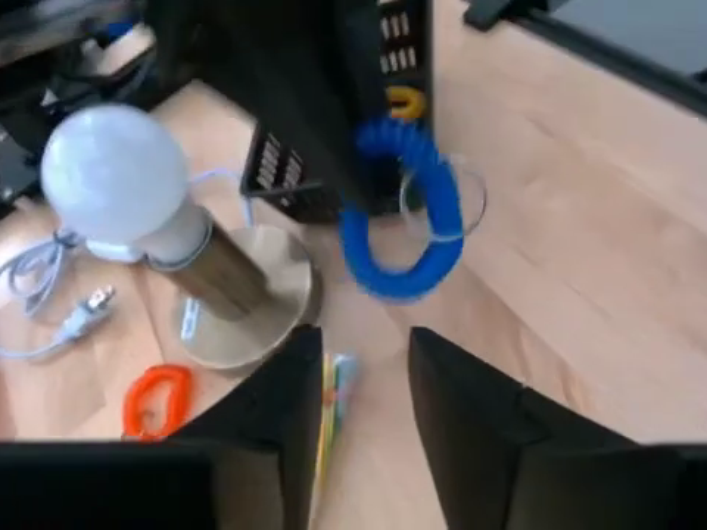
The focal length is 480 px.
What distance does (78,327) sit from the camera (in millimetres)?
320

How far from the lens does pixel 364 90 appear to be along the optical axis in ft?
0.460

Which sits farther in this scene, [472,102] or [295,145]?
[472,102]

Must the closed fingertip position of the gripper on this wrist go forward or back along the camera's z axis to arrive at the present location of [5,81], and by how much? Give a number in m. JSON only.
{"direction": "forward", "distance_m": 0.030}

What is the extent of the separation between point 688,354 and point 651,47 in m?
1.209

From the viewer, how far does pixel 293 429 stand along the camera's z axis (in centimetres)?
6.8

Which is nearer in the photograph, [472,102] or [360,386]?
[360,386]

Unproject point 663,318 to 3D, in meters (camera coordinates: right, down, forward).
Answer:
(0.140, 0.025, 0.223)

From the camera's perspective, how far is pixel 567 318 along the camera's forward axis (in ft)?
0.775

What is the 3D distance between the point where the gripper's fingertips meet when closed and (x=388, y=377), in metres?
0.145

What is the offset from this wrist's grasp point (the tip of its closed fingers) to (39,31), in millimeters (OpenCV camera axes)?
(-90, -84, 15)

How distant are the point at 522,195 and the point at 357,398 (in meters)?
0.148

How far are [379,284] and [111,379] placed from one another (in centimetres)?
23.4

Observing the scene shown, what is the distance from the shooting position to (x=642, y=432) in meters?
0.203

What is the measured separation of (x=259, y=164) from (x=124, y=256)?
0.429 ft

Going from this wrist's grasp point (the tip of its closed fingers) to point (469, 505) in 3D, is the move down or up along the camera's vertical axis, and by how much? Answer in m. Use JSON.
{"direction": "down", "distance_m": 0.018}

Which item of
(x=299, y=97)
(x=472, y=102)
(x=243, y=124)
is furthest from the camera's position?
(x=243, y=124)

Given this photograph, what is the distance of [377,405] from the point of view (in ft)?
0.798

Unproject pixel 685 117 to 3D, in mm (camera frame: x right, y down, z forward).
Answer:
(183, -82, 273)

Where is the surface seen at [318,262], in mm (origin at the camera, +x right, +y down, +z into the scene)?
(-22, -1, 300)

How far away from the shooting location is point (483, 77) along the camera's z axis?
0.338 metres

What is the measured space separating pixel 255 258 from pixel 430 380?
224mm

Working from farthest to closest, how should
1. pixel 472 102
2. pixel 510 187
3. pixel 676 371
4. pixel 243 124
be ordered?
pixel 243 124
pixel 472 102
pixel 510 187
pixel 676 371

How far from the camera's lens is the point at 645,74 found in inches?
11.63

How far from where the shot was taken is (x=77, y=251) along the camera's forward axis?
38.1 centimetres

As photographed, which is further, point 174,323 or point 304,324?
point 174,323

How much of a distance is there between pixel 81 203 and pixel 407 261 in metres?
0.172
